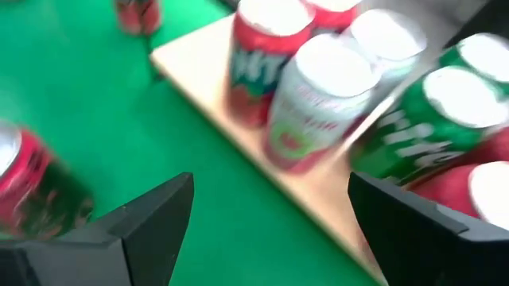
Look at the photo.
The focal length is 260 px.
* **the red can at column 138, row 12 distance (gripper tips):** 14.0 in
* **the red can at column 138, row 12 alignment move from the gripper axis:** 6.7 in left, then 3.9 in up
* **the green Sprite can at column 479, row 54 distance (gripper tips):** 8.8 in
